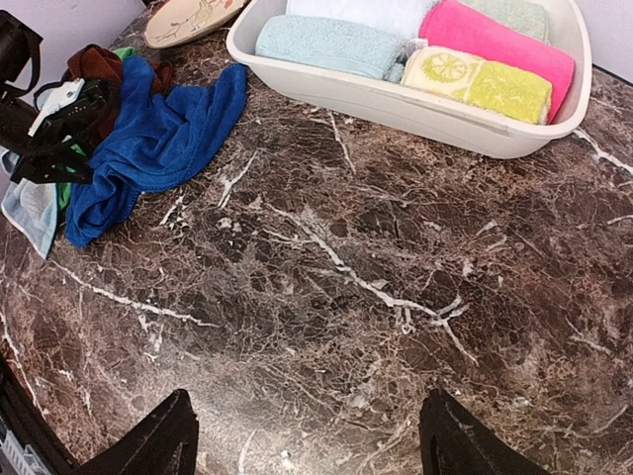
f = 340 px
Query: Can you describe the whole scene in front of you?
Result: I'm looking down at a brown, marble-patterned surface with white veins, and most of it is clear. At the top is a white bin of neatly rolled or folded cloths in pale blue, pink, yellow and other colours. At the upper left there are crumpled cloths, including a bright blue one, with a black gripper-like device over them and part of a plate beyond.
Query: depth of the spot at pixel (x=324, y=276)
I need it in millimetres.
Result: 282 millimeters
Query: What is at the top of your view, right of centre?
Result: It's a white plastic tub holding rolled or folded towels in several colours.
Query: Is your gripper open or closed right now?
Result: It's open.
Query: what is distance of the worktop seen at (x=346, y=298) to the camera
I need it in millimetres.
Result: 272 millimeters
